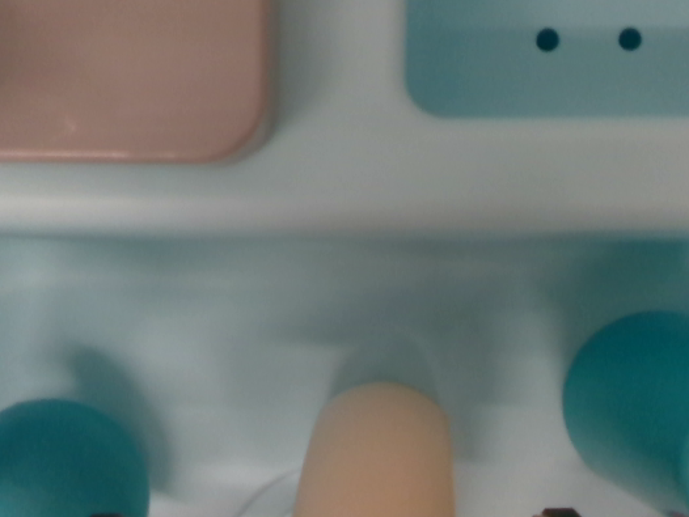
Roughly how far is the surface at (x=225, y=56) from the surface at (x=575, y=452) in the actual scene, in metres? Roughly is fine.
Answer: approximately 0.12 metres
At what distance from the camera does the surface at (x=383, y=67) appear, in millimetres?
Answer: approximately 118 millimetres
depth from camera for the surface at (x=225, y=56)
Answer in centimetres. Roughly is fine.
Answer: approximately 10 centimetres
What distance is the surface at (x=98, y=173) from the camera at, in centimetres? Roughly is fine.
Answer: approximately 11 centimetres
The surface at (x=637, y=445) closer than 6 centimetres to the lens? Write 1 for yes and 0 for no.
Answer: 0
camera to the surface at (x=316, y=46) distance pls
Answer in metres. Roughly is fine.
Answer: approximately 0.12 metres
